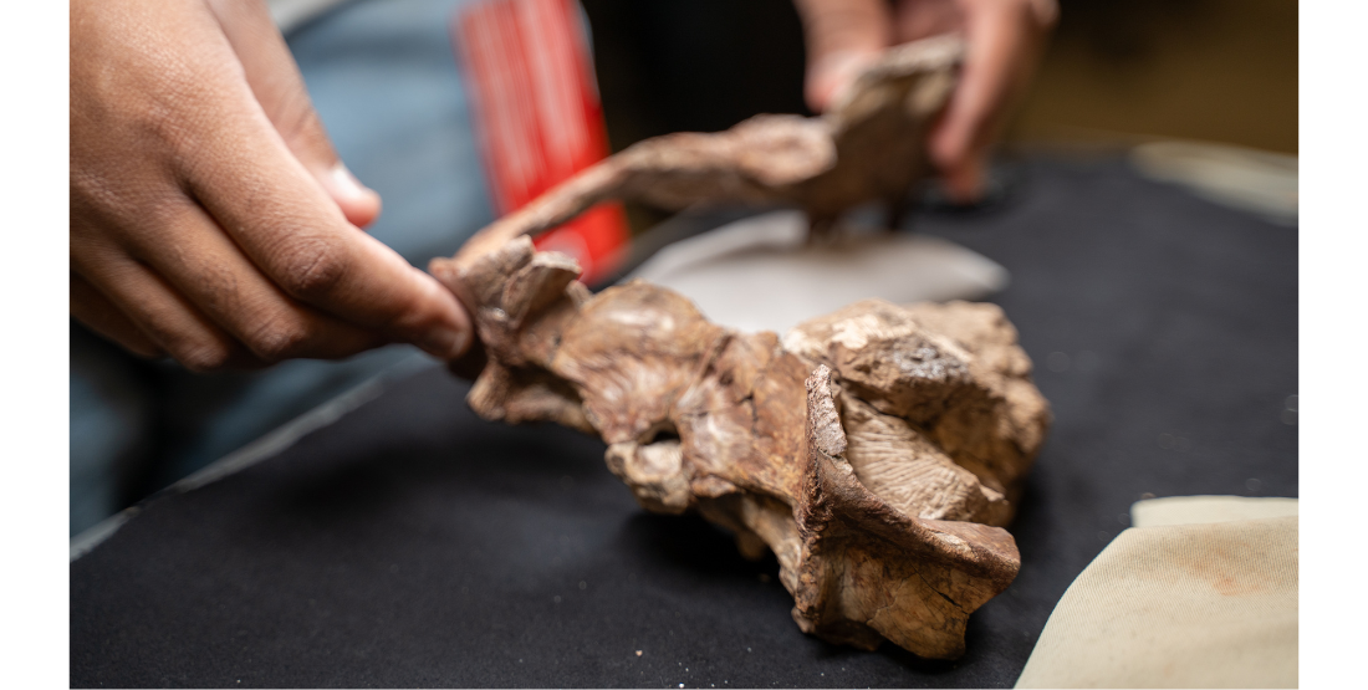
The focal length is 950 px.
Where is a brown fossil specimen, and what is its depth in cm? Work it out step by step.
Position in the image: (796, 409)
Edge pixels: (556, 190), (1015, 567)
Size in pixels = sqrt((1015 - 556)**2 + (567 - 190)**2) = 594 px
Physical size ~ 15.8 cm
Depth = focal length * physical size / size in pixels = 950 * 15.8 / 594 = 25.3 cm
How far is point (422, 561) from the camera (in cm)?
27.7
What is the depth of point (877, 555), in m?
0.224
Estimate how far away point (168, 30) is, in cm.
25.0
